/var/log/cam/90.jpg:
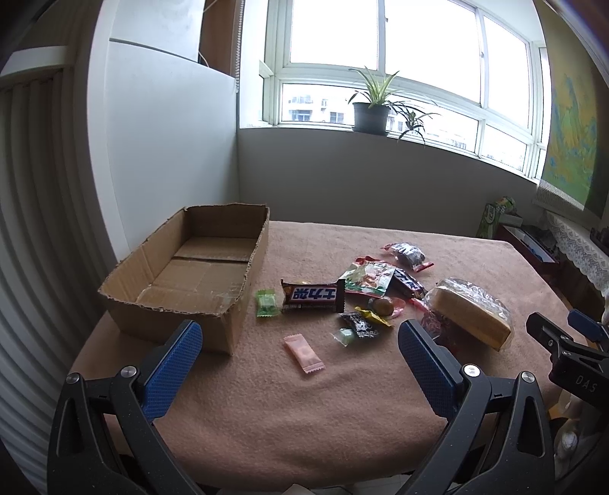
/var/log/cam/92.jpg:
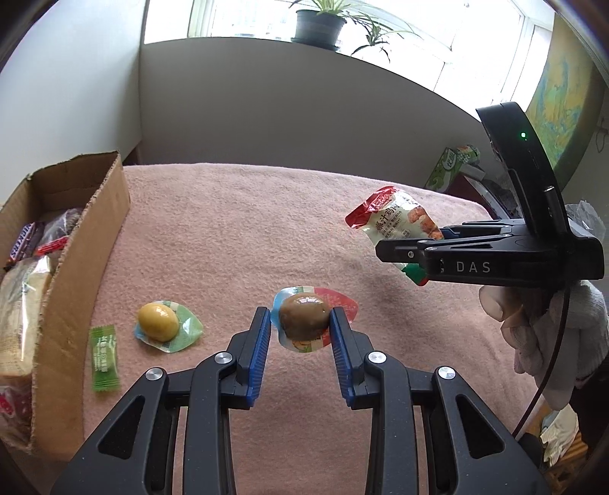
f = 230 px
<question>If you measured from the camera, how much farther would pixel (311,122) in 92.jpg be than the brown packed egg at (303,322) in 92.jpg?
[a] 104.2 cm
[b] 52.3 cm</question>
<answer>b</answer>
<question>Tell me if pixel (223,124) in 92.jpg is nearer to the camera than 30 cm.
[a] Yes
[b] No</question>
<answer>b</answer>
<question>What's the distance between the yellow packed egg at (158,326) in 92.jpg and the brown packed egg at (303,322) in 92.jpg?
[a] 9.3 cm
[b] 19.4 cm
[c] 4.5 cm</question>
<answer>a</answer>
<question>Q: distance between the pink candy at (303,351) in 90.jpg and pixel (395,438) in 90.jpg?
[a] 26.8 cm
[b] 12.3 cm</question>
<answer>b</answer>
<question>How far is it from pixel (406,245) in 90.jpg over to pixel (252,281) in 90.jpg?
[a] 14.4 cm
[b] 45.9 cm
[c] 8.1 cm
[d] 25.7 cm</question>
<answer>d</answer>
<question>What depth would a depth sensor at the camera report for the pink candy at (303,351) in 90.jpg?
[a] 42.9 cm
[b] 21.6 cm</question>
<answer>b</answer>
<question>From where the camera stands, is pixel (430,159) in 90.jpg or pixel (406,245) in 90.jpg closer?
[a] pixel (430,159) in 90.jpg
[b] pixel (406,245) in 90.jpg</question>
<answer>b</answer>
